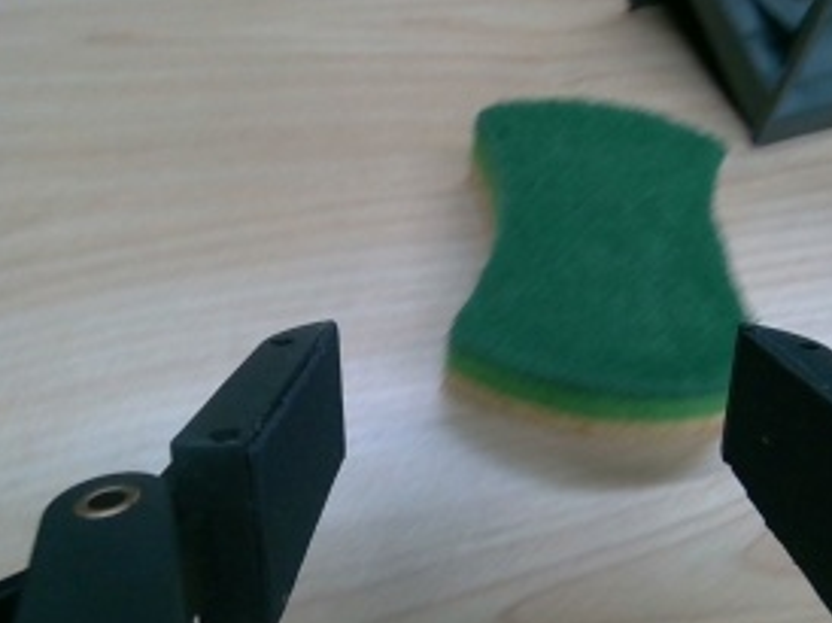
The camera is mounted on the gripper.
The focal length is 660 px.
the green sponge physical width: 5.8 centimeters.
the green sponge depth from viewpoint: 15.7 centimeters.
